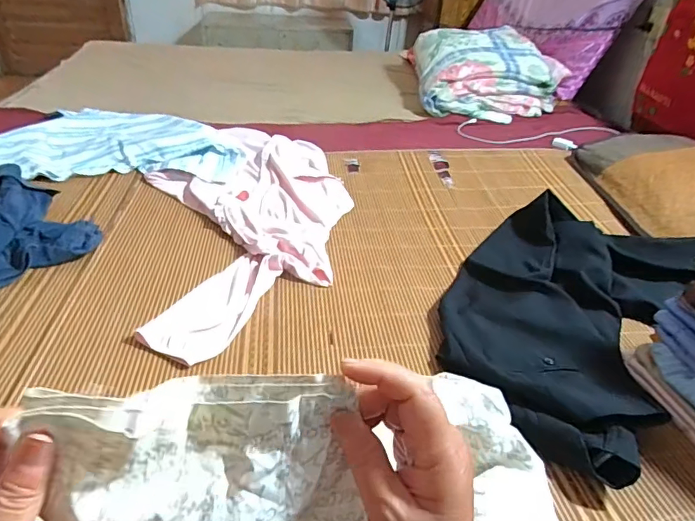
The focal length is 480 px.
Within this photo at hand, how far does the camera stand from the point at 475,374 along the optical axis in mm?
622

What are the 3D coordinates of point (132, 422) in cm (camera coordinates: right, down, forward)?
(-11.0, 8.3, 24.6)

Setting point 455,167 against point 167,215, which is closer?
point 167,215

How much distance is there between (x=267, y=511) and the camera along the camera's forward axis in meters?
0.27

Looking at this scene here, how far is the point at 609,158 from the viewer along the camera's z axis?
3.829 ft

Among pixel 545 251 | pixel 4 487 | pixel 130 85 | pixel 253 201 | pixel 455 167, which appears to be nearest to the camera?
pixel 4 487

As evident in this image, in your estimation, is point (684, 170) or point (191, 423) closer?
point (191, 423)

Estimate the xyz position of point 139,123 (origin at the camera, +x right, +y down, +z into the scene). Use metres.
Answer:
(-0.501, -0.330, 1.165)

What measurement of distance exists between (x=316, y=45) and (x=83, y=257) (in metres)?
2.12

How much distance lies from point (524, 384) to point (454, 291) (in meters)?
0.24

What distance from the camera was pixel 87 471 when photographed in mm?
239

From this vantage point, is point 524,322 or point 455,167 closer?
point 524,322

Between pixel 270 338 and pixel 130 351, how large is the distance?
0.19m

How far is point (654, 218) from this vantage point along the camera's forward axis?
1008mm

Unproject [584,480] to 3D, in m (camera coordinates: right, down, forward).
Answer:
(0.264, 0.245, 0.537)

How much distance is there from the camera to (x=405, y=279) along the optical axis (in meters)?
0.86

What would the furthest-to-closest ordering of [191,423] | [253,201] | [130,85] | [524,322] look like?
[130,85] → [253,201] → [524,322] → [191,423]

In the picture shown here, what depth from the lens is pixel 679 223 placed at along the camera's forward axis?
966 millimetres

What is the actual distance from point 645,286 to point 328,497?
28.28 inches

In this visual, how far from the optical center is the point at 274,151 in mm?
1160

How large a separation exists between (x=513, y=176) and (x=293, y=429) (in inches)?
41.83

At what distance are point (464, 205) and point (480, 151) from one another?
0.992ft

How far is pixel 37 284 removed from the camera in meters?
0.73
